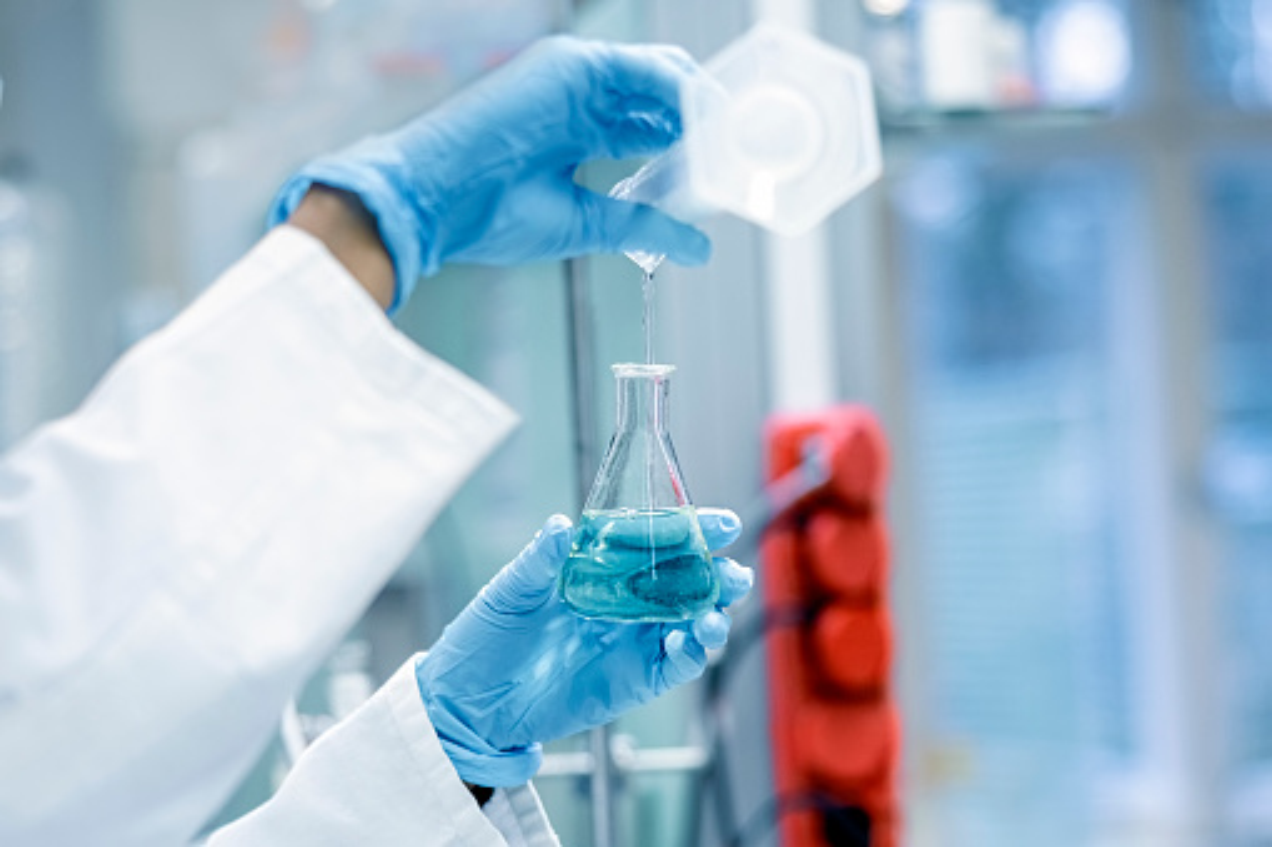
How far apart are the blue nitrile glove near (521, 166) and the lab coat cuff near (386, 341) in real space, point to point?
10.0 centimetres
Find the depth of the blue nitrile glove near (521, 166).
96.1 centimetres
Estimate depth: the flask base.
78.5 centimetres
